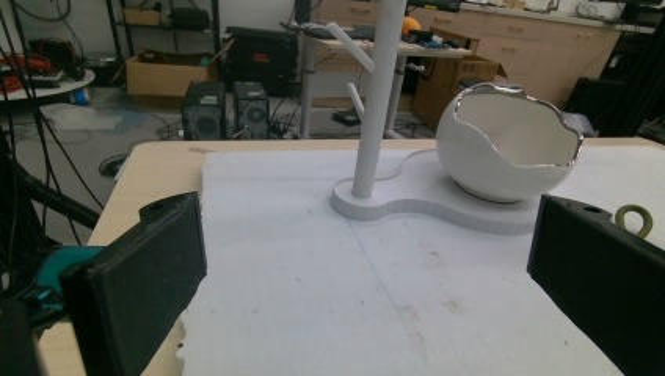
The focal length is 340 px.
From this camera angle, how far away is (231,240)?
0.914 ft

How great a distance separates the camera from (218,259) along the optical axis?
0.848 feet

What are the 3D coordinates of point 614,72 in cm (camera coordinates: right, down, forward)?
(224.5, -91.9, 269.8)

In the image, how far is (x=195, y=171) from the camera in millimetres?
407

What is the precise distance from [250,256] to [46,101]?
255.4 centimetres

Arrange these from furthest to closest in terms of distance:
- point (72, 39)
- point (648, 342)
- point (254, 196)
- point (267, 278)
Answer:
point (72, 39) > point (254, 196) > point (267, 278) > point (648, 342)

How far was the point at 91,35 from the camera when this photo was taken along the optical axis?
2535mm

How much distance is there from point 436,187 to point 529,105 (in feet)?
0.46

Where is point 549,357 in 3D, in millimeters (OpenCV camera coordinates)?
(138, 109, 215)

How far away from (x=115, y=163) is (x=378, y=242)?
1741mm

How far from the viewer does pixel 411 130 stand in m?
2.43

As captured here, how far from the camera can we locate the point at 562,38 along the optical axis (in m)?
2.52

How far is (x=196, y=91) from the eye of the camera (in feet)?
5.14

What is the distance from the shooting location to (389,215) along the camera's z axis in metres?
0.34

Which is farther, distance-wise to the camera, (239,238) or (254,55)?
(254,55)

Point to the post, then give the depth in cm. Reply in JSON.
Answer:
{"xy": [377, 94], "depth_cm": 28.6}

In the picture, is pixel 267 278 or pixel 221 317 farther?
pixel 267 278

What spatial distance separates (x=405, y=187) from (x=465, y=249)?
0.300ft
